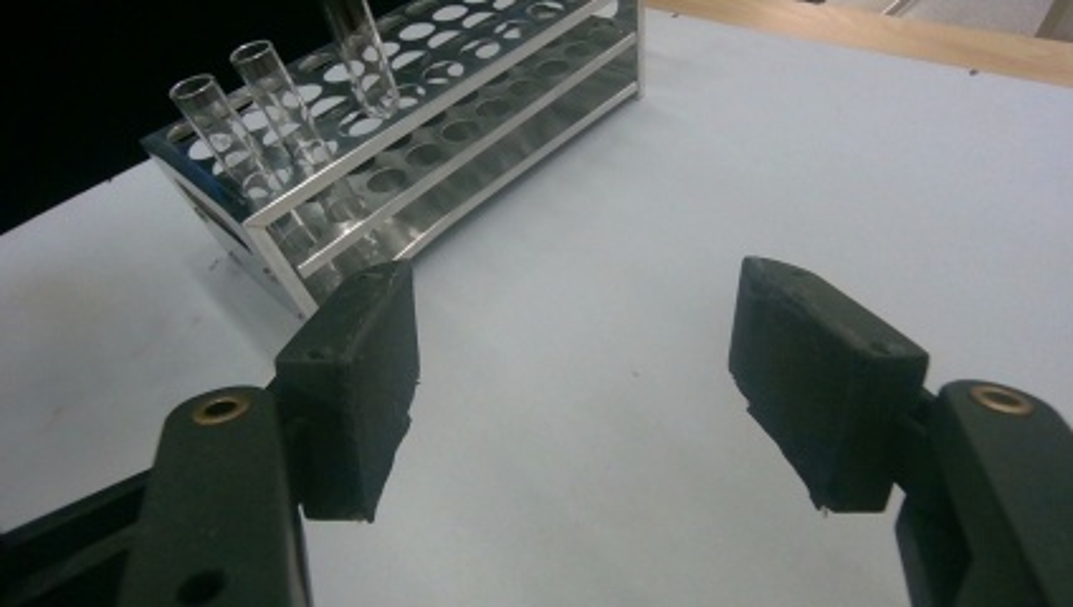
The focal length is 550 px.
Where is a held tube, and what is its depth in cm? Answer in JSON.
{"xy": [353, 49], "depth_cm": 21.8}
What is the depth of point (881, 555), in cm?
16.2
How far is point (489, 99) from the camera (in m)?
0.281
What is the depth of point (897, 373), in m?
0.070
